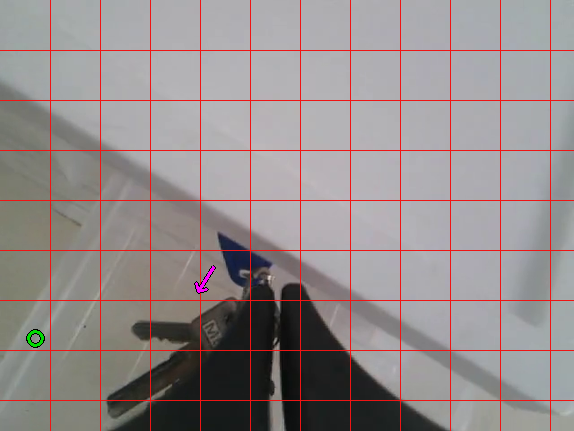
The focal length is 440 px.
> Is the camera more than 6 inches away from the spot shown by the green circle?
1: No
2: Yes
2: Yes
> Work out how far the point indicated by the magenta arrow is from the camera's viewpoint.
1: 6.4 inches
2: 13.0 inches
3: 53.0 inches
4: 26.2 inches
2: 13.0 inches
